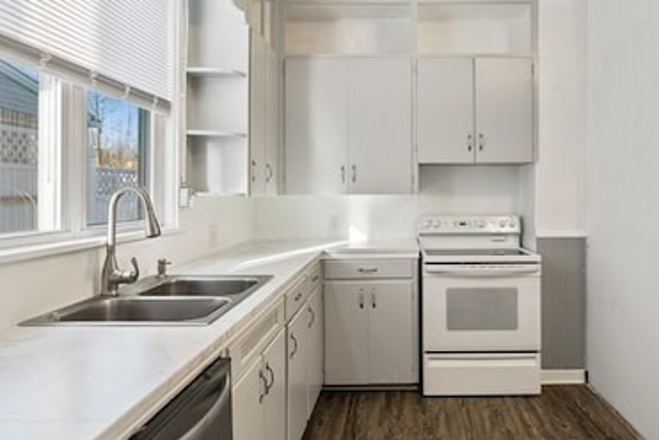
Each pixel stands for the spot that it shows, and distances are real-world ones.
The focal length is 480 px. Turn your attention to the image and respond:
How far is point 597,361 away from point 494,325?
0.69 meters

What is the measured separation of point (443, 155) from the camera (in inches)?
124

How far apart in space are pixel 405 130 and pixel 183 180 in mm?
1460

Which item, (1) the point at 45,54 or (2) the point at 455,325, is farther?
(2) the point at 455,325

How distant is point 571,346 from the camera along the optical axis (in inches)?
118

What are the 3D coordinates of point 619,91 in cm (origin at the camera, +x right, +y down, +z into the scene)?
(162, -72, 244)

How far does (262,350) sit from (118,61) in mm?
1248

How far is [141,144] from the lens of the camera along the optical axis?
2350 mm

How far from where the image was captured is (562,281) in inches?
117

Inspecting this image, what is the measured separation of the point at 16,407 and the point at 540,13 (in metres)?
3.21

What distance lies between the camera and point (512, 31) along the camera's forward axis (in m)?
3.23

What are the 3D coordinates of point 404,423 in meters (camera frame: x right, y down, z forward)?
(0.43, 1.09, 2.64)

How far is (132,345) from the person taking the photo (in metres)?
1.27

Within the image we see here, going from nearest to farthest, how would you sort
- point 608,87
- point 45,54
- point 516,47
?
1. point 45,54
2. point 608,87
3. point 516,47

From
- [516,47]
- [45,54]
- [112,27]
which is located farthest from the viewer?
[516,47]

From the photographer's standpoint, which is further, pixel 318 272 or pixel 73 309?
pixel 318 272

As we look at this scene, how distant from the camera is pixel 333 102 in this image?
325cm

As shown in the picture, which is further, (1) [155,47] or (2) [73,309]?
(1) [155,47]

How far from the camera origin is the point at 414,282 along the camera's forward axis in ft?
9.83

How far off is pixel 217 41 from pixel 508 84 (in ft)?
5.99

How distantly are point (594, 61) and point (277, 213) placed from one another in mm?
2397

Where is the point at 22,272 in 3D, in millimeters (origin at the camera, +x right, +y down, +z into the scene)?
(-841, 140, 1529)

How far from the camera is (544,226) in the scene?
2.96m
